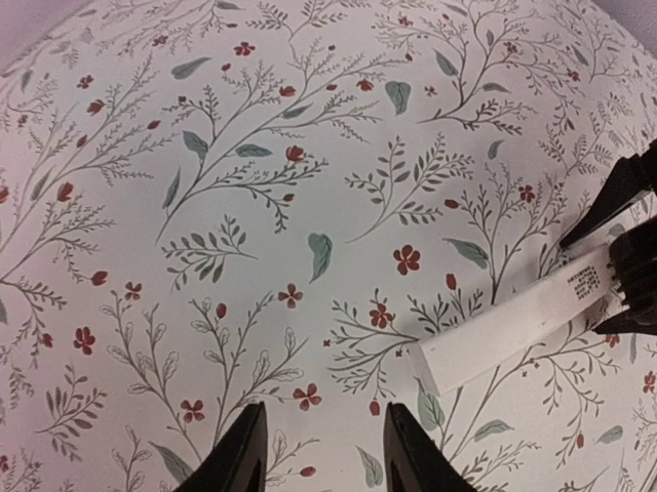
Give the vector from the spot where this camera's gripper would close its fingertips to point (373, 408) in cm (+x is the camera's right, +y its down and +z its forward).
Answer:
(2.5, 3.6, 7.6)

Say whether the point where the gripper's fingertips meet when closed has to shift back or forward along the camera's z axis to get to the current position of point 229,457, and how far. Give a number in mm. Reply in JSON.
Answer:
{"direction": "back", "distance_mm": 28}

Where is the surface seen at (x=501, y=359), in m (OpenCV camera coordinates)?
(0.089, 0.060, 0.156)

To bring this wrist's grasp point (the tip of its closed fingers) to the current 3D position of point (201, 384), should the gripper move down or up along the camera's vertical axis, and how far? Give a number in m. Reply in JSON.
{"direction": "down", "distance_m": 0.024}

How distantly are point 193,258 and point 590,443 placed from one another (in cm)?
28.4

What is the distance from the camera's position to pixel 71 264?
182 mm

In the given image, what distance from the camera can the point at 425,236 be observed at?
200 mm

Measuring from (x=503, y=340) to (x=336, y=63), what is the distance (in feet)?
0.716

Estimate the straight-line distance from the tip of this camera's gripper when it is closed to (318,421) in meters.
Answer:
0.084

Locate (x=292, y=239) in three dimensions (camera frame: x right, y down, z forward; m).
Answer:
(-0.019, -0.001, 0.195)

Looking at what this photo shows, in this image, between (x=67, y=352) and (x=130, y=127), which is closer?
(x=67, y=352)

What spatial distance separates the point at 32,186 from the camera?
0.648 feet

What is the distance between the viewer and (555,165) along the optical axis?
22.5cm

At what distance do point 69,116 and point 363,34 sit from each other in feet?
0.820

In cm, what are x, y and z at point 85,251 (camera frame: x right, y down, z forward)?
(-15.1, 0.7, 18.6)

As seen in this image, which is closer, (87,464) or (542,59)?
(87,464)

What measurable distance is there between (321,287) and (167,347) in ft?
0.301

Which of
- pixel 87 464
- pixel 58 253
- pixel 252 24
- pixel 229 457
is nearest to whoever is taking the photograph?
pixel 229 457

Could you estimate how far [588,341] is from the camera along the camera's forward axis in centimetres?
18.3

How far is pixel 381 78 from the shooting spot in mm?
237

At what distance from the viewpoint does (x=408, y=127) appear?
22.4cm

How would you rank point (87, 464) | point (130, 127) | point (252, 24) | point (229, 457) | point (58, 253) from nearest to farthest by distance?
1. point (229, 457)
2. point (87, 464)
3. point (58, 253)
4. point (130, 127)
5. point (252, 24)

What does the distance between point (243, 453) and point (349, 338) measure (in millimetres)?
115

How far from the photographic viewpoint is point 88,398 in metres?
0.159

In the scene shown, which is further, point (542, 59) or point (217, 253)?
point (542, 59)

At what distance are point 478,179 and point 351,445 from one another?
18.0 centimetres

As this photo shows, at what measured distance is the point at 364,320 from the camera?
0.183 meters
